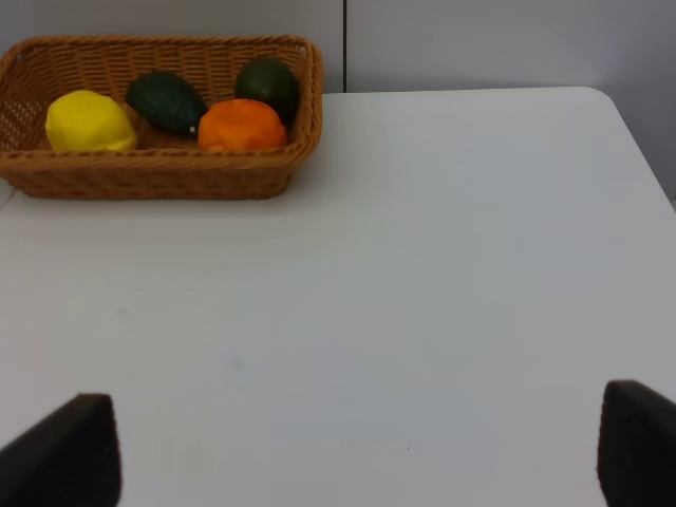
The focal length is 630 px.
Q: Which is the more faraway one, the surface at <93, 98> or the surface at <96, 406>? Use a full sentence.
A: Seen from the camera, of the surface at <93, 98> and the surface at <96, 406> the further one is the surface at <93, 98>.
Q: Could you check if the surface at <551, 180> is closer to the camera than 1000 millimetres?
A: Yep
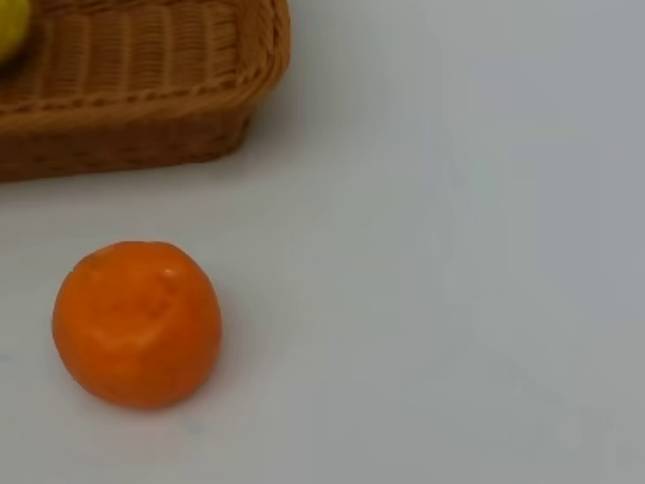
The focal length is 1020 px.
Q: Which is the more faraway one, the surface at <353, 296> or the surface at <153, 328>? Use a full sentence.
A: Seen from the camera, of the surface at <353, 296> and the surface at <153, 328> the further one is the surface at <353, 296>.
Q: Could you check if the surface at <70, 332> is closer to the camera than 800 millimetres?
A: Yep
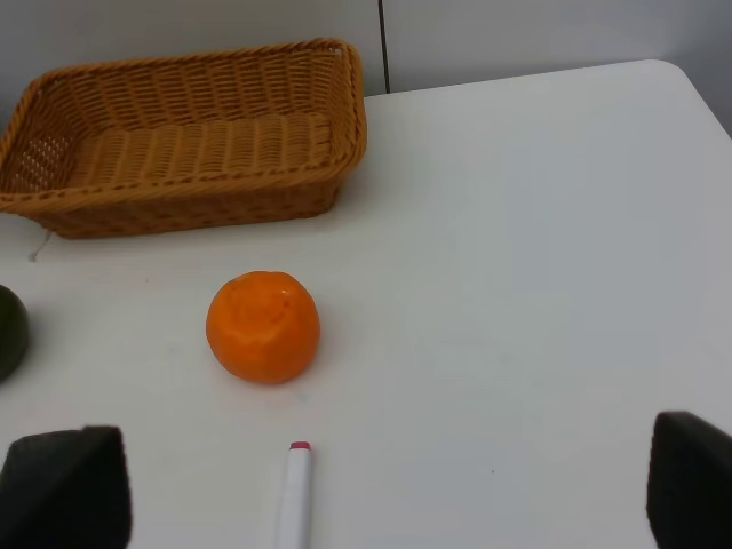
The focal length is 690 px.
Q: Which is the more faraway one, the surface at <445, 85> or the surface at <376, 421>? Use a full sentence.
A: Seen from the camera, of the surface at <445, 85> and the surface at <376, 421> the further one is the surface at <445, 85>.
Q: Could you check if the surface at <72, 419> is closer to the camera than 1000 millimetres?
A: Yep
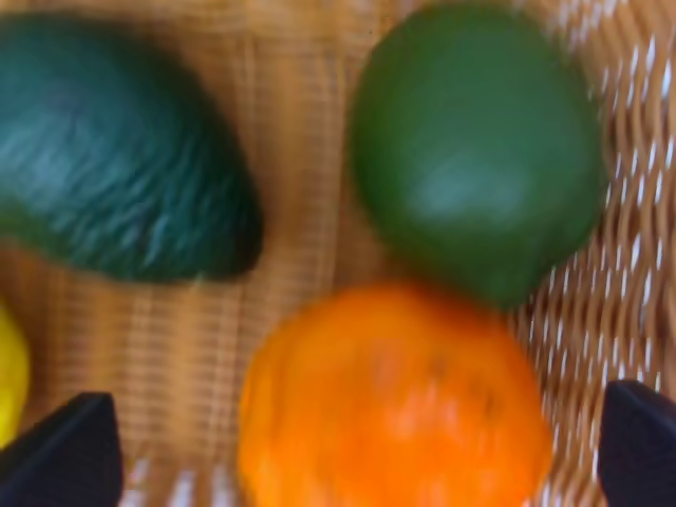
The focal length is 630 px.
Q: Which is the more faraway one, the surface at <546, 68> or the surface at <254, 35>? Use a full sentence.
A: Seen from the camera, of the surface at <546, 68> and the surface at <254, 35> the further one is the surface at <254, 35>.
Q: Could you check if the surface at <325, 228> is closer to the camera than 340 millimetres?
A: Yep
